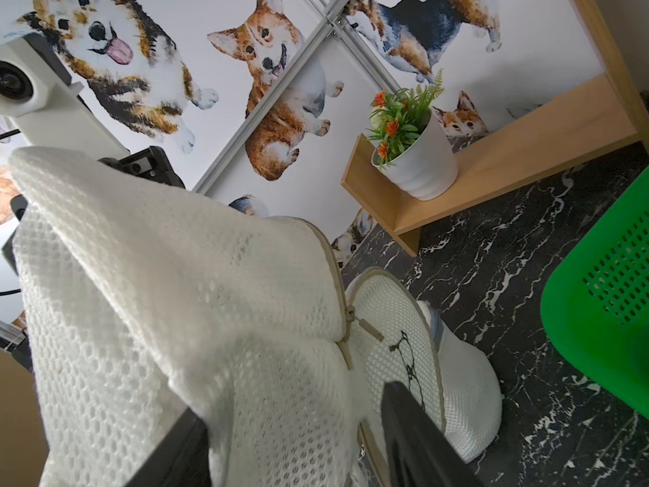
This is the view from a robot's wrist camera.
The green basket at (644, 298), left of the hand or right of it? right
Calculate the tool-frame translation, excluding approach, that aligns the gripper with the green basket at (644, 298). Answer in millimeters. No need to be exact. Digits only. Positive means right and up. 335, -106
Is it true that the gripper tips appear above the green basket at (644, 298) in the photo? no
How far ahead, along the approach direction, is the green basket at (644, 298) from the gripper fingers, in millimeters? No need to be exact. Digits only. 176
